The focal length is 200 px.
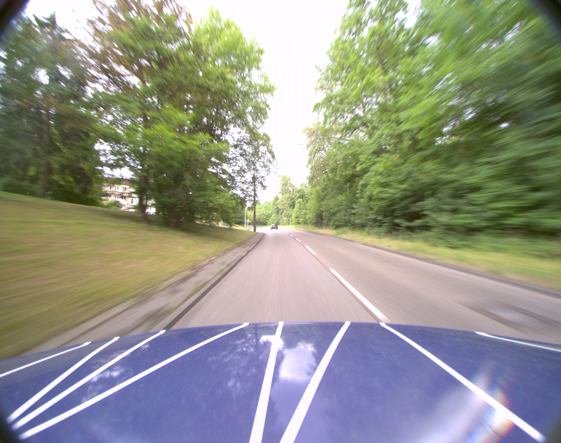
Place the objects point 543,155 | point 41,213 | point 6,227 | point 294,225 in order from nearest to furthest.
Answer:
point 543,155, point 6,227, point 41,213, point 294,225

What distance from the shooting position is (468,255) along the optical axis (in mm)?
6559

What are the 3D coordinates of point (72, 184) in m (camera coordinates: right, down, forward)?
(-23.21, -4.34, 21.85)

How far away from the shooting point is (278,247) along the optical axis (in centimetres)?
1289

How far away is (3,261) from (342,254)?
10.4 meters

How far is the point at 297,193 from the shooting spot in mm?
51608

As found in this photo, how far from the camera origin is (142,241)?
8.57 meters

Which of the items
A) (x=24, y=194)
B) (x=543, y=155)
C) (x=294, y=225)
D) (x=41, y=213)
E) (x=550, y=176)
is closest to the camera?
(x=550, y=176)

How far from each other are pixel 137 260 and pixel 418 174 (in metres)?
12.0

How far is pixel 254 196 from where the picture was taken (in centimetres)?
2394

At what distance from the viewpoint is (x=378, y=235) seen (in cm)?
1261

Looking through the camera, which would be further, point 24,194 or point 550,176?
point 24,194

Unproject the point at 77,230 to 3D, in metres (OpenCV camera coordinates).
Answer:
(-7.54, 0.24, 7.29)

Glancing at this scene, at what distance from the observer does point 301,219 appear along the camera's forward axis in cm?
3717

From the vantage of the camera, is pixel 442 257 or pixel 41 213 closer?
pixel 442 257

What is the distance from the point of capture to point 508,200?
555 centimetres

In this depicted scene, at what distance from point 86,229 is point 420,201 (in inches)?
570

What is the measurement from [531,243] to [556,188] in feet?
5.79

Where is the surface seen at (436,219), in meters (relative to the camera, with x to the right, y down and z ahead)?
(5.88, -0.15, 7.50)

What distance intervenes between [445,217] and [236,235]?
16.3 meters

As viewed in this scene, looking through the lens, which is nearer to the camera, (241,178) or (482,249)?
(482,249)

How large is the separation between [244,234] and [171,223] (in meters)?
10.00

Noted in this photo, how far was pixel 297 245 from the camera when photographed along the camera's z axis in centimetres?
1361
